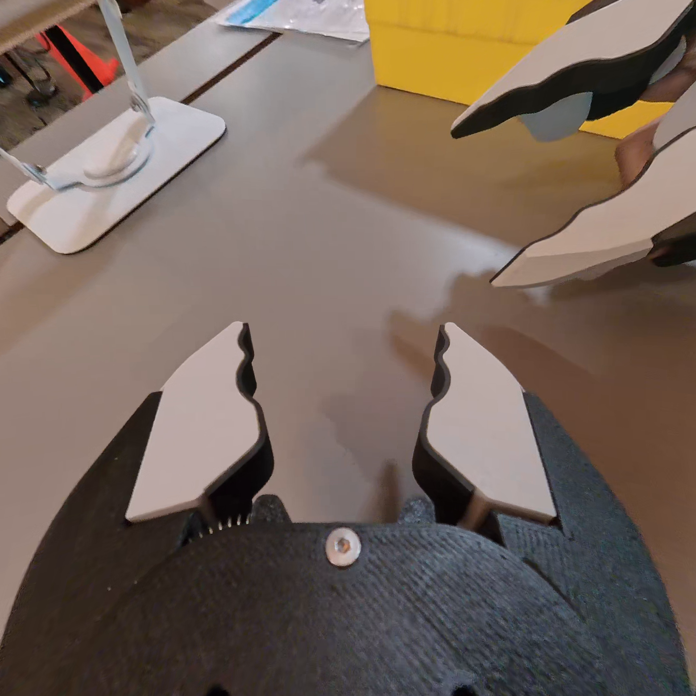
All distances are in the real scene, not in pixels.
The spot at pixel x=197, y=469 and the spot at pixel x=110, y=375 sit about 20.7cm from each other.
The nearer to the camera, of the spot at pixel x=197, y=469 and the spot at pixel x=161, y=5, is the spot at pixel x=197, y=469.
The Euclidean distance from the spot at pixel x=28, y=42 to the spot at pixel x=553, y=601 measures 462.9cm.
The distance separating the spot at pixel x=556, y=191 and the spot at pixel x=161, y=5 is roughly 431.3cm.
Seen from the camera, the spot at pixel x=556, y=191 lies at a depth of 22.5cm.
The spot at pixel x=553, y=601 is at a depth of 4.4cm.
Looking at the spot at pixel x=110, y=375 and the spot at pixel x=28, y=42, the one further back is the spot at pixel x=28, y=42.
